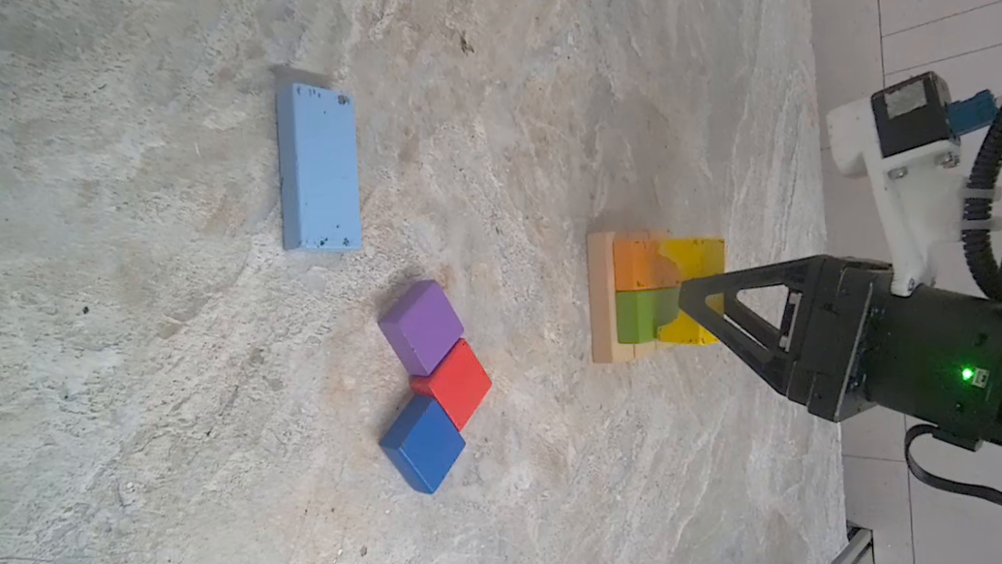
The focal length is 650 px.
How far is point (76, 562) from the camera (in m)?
0.211
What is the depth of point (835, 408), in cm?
29.6
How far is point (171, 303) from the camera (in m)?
0.234
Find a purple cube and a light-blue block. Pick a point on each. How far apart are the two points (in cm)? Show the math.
Purple cube: pixel (421, 327), depth ≈ 29.4 cm
Light-blue block: pixel (318, 148), depth ≈ 26.0 cm
Difference across the image ≈ 7.8 cm
Depth difference = 29.4 - 26.0 = 3.4 cm
Distance = √(difference across the image² + depth difference²) = √(7.8² + 3.4²) = 8.5 cm
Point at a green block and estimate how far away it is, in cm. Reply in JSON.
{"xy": [647, 310], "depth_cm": 39.3}
